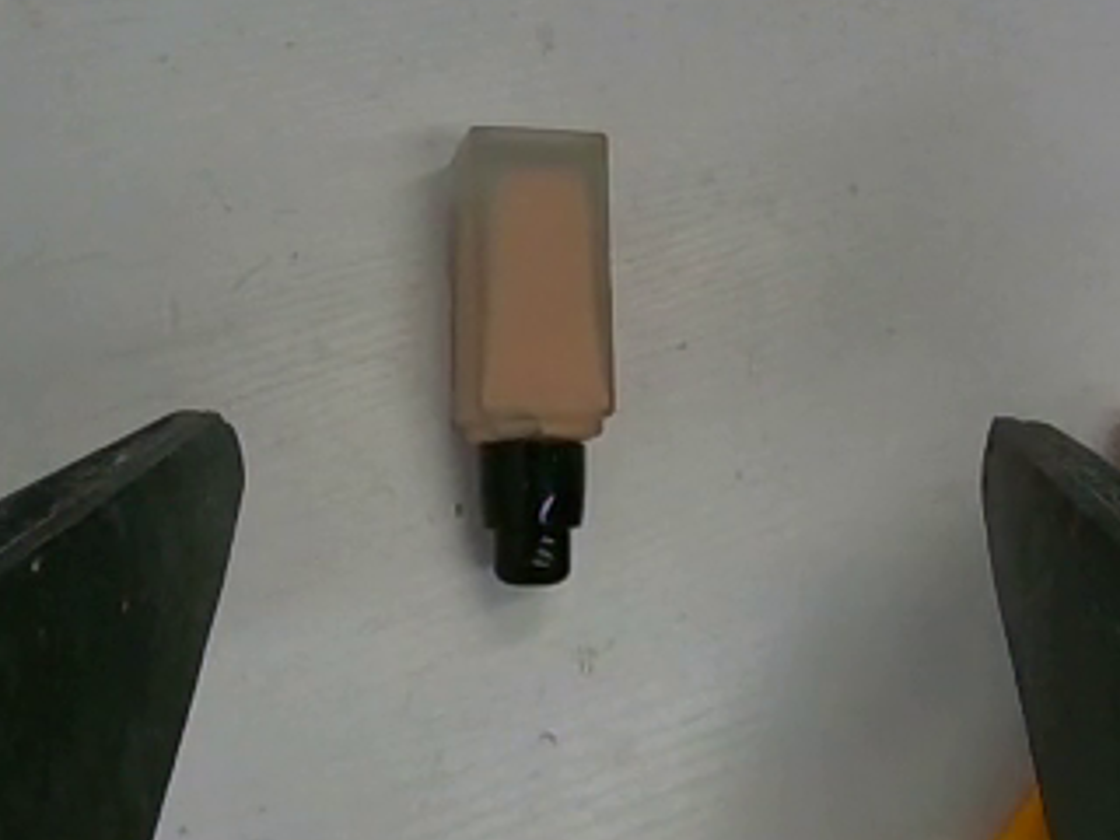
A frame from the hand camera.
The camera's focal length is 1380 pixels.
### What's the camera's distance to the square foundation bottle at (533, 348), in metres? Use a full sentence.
From the viewpoint of this photo, the square foundation bottle at (533, 348) is 0.297 m away.

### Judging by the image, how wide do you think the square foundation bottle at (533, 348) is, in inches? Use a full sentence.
From the image, the width of the square foundation bottle at (533, 348) is estimated at 1.4 in.

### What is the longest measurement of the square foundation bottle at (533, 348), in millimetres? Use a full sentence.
Based on the photo, the length of the square foundation bottle at (533, 348) is estimated at 99 mm.

